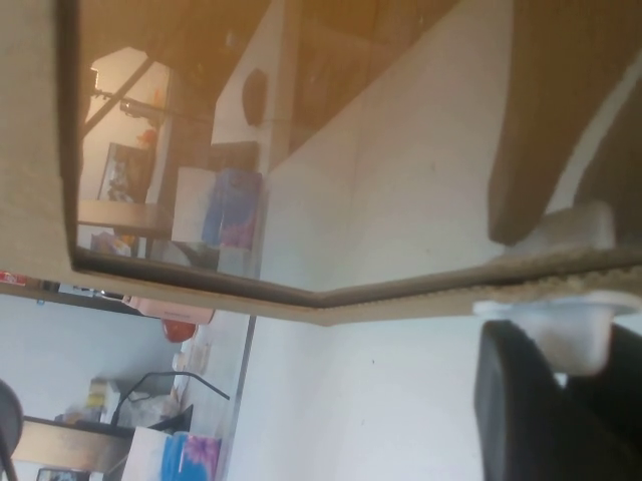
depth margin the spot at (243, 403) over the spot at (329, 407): 11.2 inches
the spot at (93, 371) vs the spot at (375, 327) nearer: The spot at (375, 327)
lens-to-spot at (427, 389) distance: 17.4 inches
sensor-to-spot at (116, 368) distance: 130.4 inches
